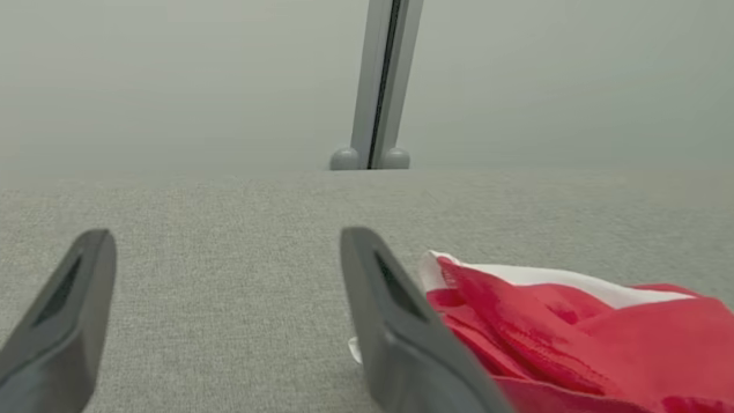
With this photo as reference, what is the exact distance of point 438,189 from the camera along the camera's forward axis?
18.13 inches

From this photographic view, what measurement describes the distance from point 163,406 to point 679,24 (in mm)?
871

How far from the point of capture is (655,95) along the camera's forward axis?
0.913m

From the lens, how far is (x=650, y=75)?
89.2 centimetres

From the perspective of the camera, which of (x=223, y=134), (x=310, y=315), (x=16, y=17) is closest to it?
(x=310, y=315)

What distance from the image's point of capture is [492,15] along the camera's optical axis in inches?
30.84

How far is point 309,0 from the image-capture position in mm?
710

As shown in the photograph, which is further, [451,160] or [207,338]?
[451,160]

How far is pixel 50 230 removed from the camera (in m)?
0.345

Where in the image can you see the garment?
(692, 410)

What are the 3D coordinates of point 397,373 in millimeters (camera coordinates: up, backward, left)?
(-23, -81, -4)

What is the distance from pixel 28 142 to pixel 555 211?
0.649 metres

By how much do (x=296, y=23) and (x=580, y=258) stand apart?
48.2 centimetres

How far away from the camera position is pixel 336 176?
47.3cm

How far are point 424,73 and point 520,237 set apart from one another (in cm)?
45.3

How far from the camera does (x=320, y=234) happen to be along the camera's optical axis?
1.238ft

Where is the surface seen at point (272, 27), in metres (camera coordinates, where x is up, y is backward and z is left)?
(0.230, -0.714, 0.118)

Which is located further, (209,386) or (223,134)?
(223,134)
